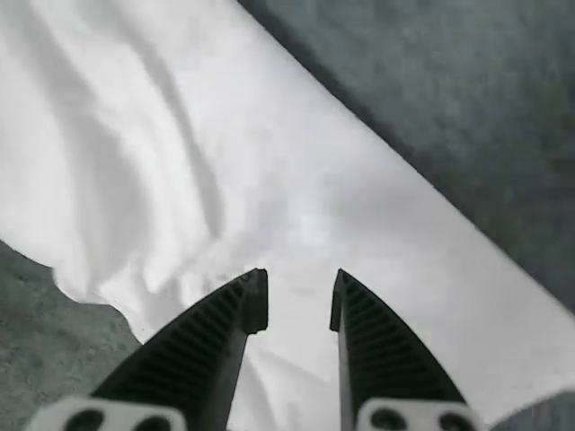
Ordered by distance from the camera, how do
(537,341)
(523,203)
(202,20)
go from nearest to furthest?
(202,20) < (523,203) < (537,341)

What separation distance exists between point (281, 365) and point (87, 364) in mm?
99

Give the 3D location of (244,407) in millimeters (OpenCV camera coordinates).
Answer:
(-28, 103, 220)

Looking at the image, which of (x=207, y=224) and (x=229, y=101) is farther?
(x=207, y=224)

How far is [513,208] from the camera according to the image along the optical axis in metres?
0.166

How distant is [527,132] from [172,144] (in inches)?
5.28

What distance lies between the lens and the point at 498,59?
0.462 feet

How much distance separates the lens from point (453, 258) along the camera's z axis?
176mm

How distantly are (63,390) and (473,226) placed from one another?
8.76 inches

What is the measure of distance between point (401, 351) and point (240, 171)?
0.095 metres

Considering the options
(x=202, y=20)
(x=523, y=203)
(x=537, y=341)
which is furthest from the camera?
(x=537, y=341)

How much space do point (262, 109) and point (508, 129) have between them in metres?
0.092

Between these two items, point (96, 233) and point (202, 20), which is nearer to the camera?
point (202, 20)

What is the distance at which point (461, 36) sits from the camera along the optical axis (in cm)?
13.8

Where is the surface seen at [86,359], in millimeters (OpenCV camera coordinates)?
(-107, 73, 207)

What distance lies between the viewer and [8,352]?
206mm

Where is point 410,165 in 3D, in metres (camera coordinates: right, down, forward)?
(0.044, -0.020, 0.158)

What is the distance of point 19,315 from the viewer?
19.5 centimetres

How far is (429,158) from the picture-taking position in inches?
6.17

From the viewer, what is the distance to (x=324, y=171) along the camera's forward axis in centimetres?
16.0

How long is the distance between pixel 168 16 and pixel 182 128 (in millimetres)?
38

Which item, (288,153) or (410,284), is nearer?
(288,153)

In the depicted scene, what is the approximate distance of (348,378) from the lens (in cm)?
8.8
